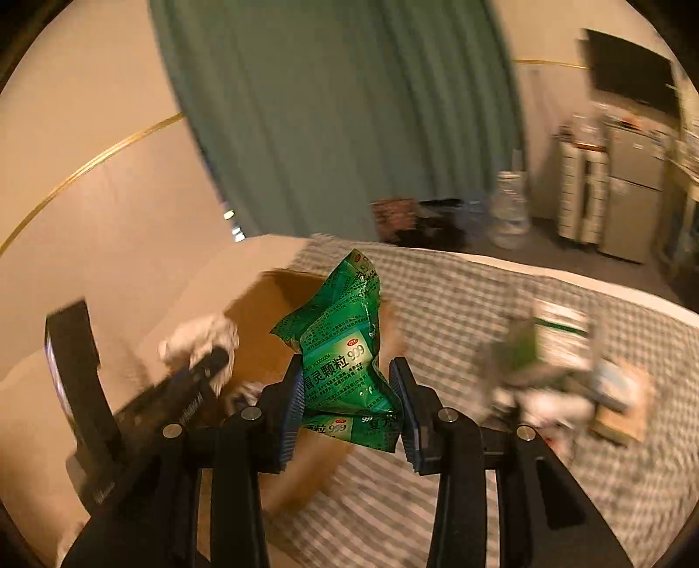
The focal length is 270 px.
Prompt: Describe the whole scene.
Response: A black gripper holds a shiny green packet above a surface covered with checked fabric. An open cardboard box is on the left, and a blurry group of boxes and other items lies on the right. Behind them are a long green curtain, a small fridge and a dark screen on the wall.

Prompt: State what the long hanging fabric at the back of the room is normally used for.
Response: It is a curtain, normally used to block light or give privacy.

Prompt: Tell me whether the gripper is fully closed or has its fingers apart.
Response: The gripper's fingers are apart, with a green packet held between them.

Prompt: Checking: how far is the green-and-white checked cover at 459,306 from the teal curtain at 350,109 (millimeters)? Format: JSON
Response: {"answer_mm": 1455}

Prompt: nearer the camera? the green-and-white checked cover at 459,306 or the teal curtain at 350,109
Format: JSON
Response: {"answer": "green-and-white checked cover"}

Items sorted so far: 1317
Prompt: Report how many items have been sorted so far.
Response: So far, 1317 items have been sorted.

